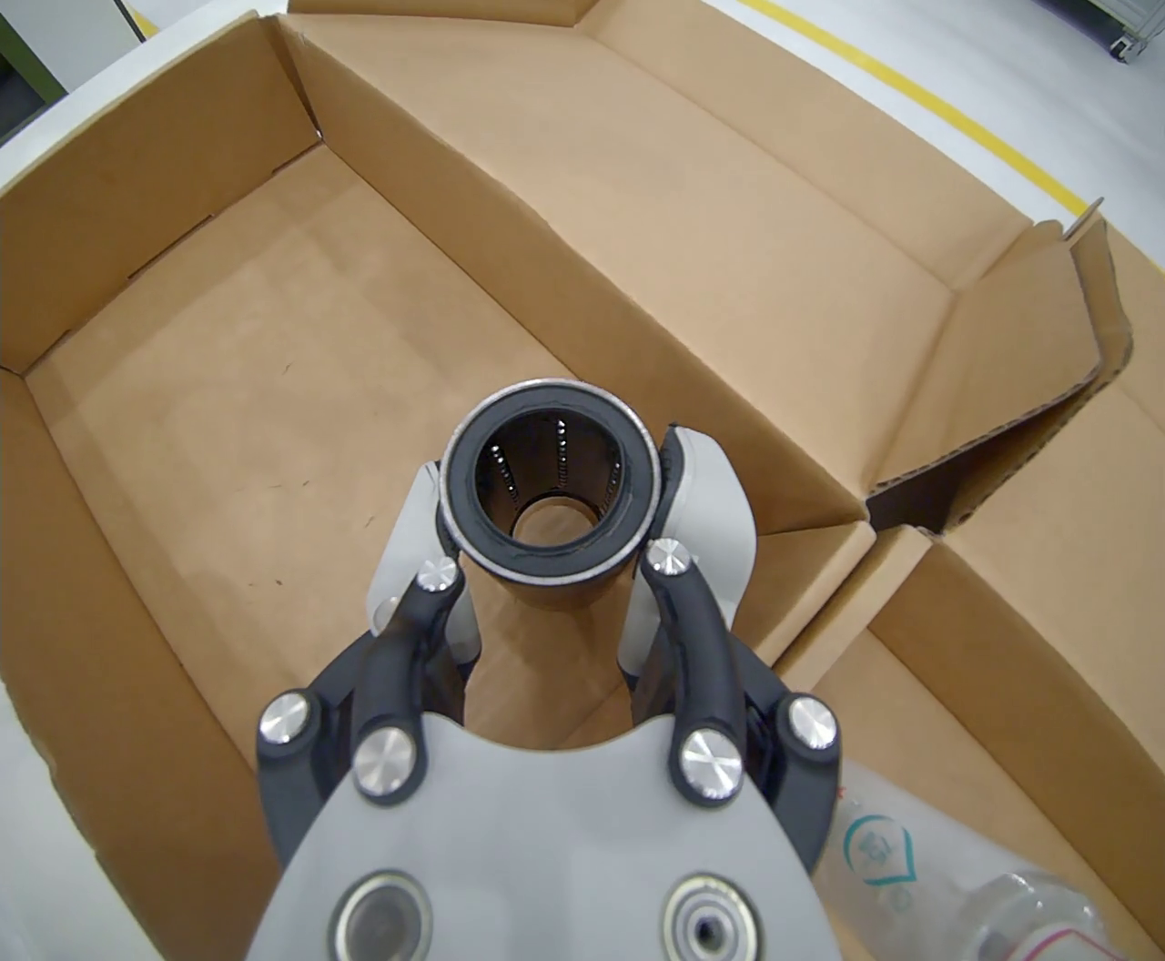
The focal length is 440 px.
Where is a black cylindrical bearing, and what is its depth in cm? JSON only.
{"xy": [551, 560], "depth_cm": 9.7}
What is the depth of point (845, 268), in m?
0.191
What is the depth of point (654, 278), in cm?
13.9
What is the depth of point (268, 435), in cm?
19.3
